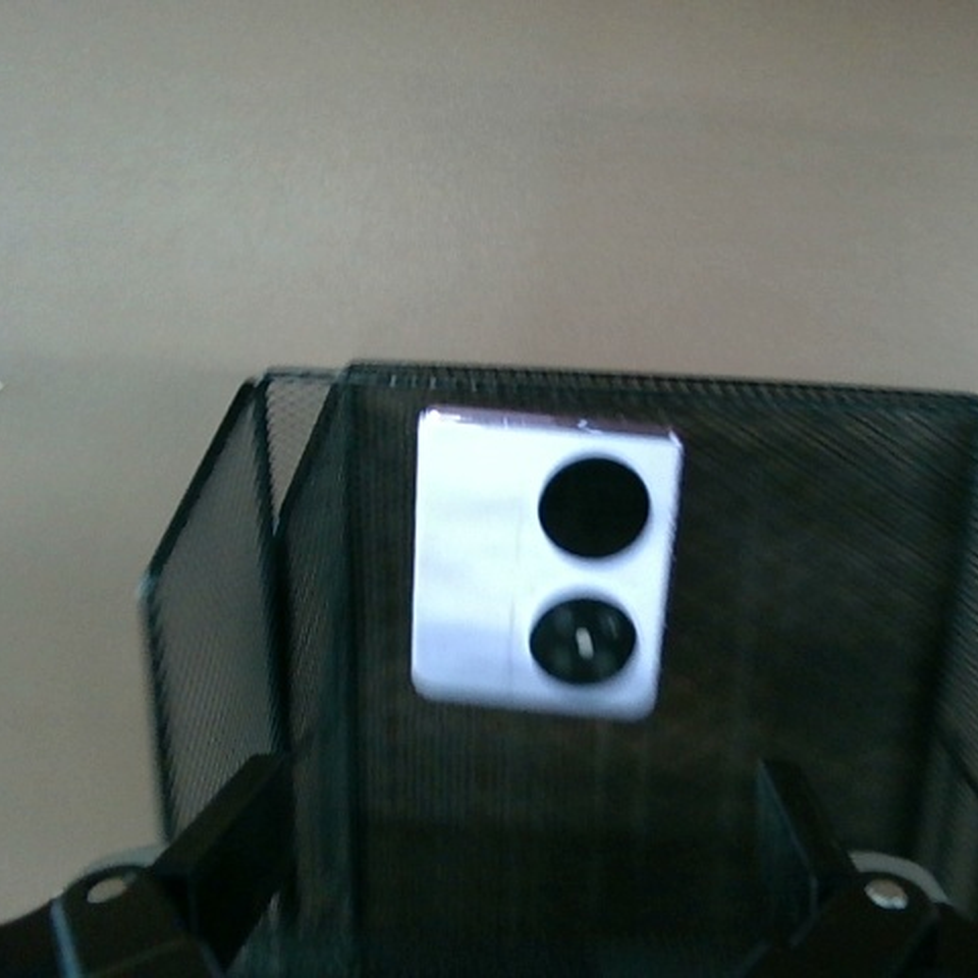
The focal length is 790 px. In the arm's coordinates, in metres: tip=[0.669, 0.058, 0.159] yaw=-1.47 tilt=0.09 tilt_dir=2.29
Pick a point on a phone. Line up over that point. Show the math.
Phone: pixel (551, 589)
Where the gripper would land: (563, 650)
Error right in the image ≈ -0.003 m
Error up in the image ≈ 0.018 m
Image right, in the arm's axes = (cos(yaw), sin(yaw)) = (cos(-1.47), sin(-1.47)) = (0.101, -0.995)
Image up, in the arm's axes = (-sin(yaw), cos(yaw)) = (0.995, 0.101)
Move = error right * image right + error up * image up = -0.003 * (0.101, -0.995) + 0.018 * (0.995, 0.101) = (0.018, 0.005) m
New position = tip + move = (0.669, 0.058) + (0.018, 0.005) = (0.687, 0.063) m
Length of the move = sqrt(0.018^2 + 0.005^2) = 0.019 m
Already lined up (within 0.02 m)? 0.019 < 0.02, so yes
